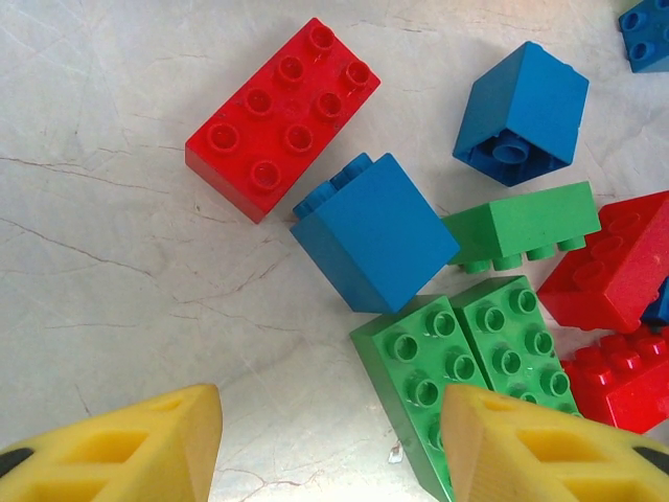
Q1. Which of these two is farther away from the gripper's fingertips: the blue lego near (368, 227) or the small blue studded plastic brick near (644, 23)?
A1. The small blue studded plastic brick.

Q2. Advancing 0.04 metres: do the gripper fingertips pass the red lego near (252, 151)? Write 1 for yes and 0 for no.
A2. 0

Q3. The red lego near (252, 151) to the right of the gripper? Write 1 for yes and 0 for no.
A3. 0

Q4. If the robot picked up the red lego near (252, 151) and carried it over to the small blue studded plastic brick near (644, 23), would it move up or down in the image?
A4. Up.

